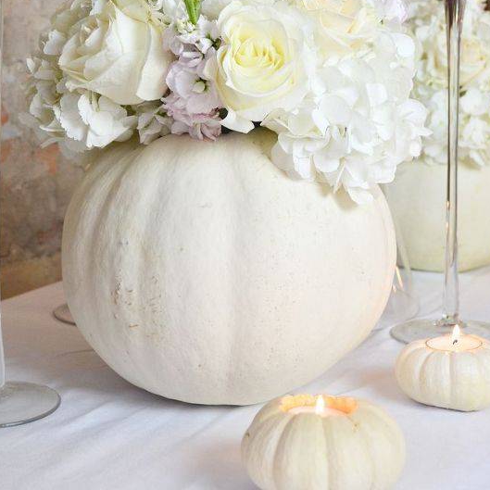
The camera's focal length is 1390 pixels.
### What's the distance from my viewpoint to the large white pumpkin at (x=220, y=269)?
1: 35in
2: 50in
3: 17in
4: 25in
1

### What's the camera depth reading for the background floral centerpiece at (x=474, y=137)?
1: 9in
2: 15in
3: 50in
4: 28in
3

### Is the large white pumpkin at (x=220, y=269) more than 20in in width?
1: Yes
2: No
2

